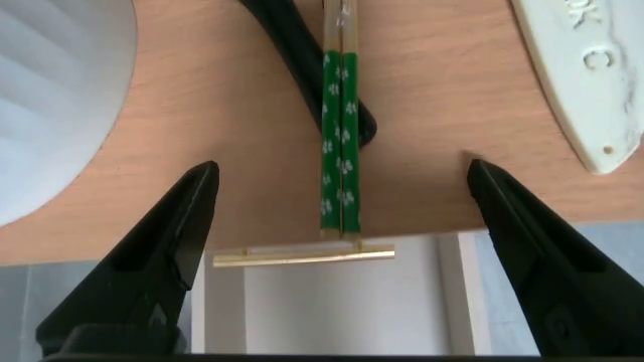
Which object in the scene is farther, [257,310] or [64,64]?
[257,310]

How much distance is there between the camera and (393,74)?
16.5cm

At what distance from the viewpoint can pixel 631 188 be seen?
14.5cm

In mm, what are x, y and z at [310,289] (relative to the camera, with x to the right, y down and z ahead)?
(-17, 184, 557)

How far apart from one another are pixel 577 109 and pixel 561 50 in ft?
0.094

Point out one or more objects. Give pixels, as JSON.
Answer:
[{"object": "chopsticks", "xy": [340, 151]}]

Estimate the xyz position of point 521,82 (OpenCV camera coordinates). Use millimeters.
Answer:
(96, -46, 155)

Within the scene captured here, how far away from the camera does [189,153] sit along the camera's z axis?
17.1 cm

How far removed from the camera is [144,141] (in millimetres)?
174

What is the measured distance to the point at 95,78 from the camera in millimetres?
150

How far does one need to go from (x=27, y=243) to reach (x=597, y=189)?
280 millimetres

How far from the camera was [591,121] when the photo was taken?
0.144 m

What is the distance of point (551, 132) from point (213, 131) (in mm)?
162

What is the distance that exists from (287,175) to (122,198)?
8.9 cm

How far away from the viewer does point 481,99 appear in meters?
0.157

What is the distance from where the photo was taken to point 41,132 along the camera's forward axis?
137 millimetres

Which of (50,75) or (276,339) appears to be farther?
(276,339)
